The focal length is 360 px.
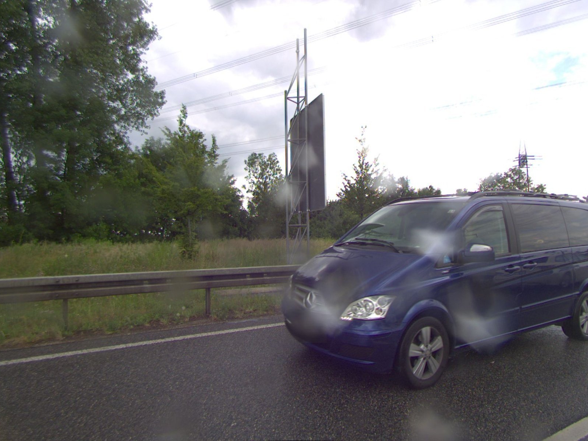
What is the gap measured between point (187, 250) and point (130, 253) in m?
2.50

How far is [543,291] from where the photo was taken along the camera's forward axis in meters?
4.37

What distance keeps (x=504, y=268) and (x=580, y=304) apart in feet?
5.91

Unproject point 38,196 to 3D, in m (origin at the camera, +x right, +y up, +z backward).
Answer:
(-18.18, 1.65, -26.26)

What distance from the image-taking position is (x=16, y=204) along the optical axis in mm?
28763

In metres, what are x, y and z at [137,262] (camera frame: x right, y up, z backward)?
(-5.46, -1.41, -12.79)

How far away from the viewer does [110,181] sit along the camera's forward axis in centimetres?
2598

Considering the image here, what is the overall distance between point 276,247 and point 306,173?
23.9 feet

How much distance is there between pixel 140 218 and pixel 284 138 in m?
23.2

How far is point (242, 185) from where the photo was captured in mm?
38314

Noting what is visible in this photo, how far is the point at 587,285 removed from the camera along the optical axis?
4.85 meters

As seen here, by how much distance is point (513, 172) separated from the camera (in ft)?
223

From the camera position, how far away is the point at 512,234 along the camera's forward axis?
170 inches

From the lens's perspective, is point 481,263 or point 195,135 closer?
point 481,263

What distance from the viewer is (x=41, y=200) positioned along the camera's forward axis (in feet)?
81.3

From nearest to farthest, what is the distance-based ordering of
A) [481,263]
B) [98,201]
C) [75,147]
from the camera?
[481,263]
[75,147]
[98,201]

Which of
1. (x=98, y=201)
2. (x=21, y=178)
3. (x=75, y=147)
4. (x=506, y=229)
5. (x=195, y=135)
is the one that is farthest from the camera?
(x=98, y=201)

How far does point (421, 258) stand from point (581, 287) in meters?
2.37

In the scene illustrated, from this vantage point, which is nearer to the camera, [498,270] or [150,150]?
[498,270]

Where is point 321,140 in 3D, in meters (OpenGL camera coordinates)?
(0.60, 1.67, -7.84)

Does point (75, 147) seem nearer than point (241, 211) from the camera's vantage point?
Yes

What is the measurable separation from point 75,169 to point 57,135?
270cm

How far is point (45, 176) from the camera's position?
80.2ft
